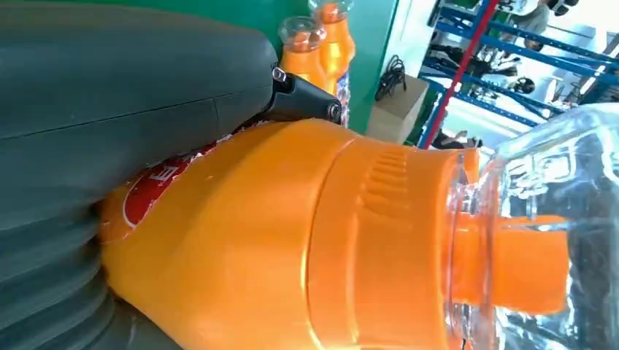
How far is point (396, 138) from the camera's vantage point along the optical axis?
3.095 ft

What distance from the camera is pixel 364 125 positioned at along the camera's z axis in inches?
37.56
